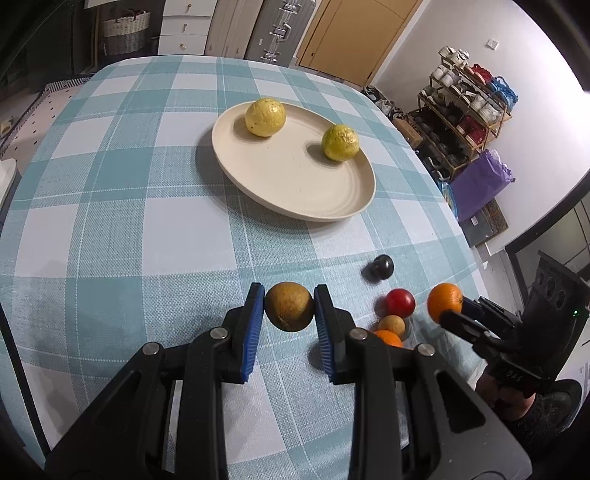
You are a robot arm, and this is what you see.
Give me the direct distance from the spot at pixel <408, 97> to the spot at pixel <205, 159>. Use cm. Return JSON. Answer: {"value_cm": 262.4}
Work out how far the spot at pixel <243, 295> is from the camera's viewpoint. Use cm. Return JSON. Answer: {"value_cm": 18.6}
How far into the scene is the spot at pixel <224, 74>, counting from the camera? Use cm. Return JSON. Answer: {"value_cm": 38.2}
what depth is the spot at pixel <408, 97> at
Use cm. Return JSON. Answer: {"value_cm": 195.0}
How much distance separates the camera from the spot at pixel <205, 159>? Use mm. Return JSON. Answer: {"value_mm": 247}
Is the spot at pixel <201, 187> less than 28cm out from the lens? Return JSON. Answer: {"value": true}
